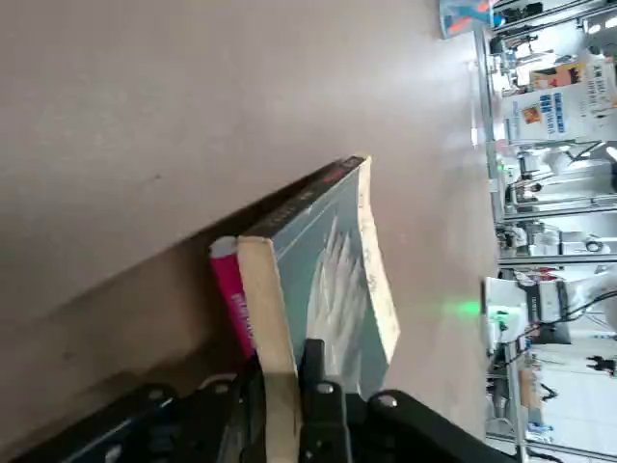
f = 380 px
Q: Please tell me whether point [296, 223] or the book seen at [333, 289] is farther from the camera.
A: book seen at [333, 289]
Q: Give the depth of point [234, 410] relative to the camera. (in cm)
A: 10.5
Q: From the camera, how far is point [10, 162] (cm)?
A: 10.7
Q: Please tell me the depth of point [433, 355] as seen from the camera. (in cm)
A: 52.5
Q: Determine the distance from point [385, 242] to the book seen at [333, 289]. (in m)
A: 0.189
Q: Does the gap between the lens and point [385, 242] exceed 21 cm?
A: yep
